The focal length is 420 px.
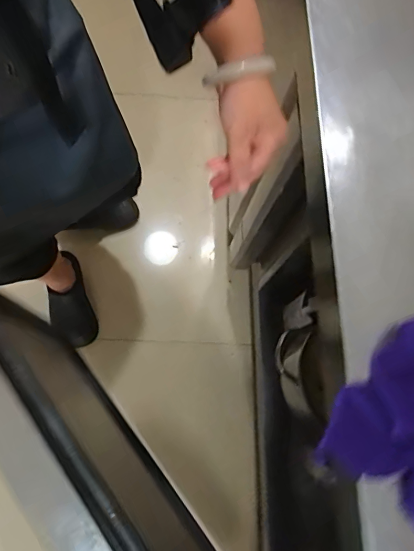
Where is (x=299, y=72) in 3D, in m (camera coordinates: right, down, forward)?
(0.112, -0.250, 0.494)

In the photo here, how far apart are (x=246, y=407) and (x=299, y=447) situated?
0.819ft

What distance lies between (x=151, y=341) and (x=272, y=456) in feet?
1.351

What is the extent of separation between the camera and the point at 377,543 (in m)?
0.338

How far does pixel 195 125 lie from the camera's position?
4.177 feet

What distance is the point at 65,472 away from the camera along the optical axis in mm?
392

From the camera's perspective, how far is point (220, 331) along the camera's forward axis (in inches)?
46.80

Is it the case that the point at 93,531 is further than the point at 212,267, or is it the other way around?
the point at 212,267

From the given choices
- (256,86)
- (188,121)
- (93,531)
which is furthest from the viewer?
(188,121)

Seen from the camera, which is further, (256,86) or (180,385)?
(180,385)

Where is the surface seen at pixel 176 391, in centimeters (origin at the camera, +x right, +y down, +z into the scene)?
(-8.5, 29.8, 115.0)

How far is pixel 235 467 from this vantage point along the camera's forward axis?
112.0cm

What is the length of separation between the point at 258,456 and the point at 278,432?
0.523 feet

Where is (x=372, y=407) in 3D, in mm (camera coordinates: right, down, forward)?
(124, 97, 345)

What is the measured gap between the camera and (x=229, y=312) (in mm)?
1198

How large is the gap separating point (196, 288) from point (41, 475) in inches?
33.30

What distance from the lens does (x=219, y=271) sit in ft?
4.003

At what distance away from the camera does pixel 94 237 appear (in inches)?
46.32

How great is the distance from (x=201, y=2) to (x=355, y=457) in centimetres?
38.9

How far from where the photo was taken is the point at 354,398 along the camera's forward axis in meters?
0.355

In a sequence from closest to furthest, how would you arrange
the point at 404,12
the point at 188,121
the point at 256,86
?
the point at 256,86 < the point at 404,12 < the point at 188,121

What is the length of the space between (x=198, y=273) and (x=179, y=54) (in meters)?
0.884
